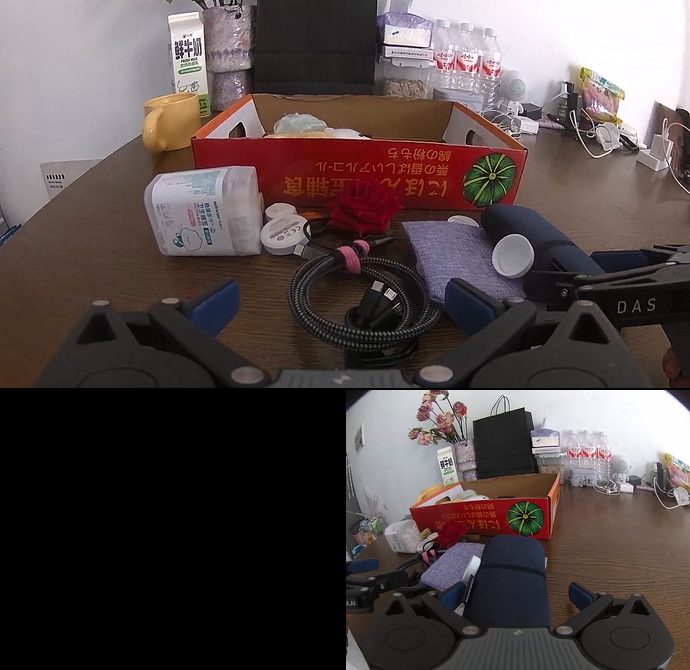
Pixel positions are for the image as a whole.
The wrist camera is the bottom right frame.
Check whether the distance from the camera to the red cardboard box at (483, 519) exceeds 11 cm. yep
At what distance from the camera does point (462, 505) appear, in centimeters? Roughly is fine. 26 cm
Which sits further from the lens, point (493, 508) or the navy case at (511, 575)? point (493, 508)
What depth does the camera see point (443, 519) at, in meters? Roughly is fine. 0.29 m
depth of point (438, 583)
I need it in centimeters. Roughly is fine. 16 cm
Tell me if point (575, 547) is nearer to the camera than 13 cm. nope
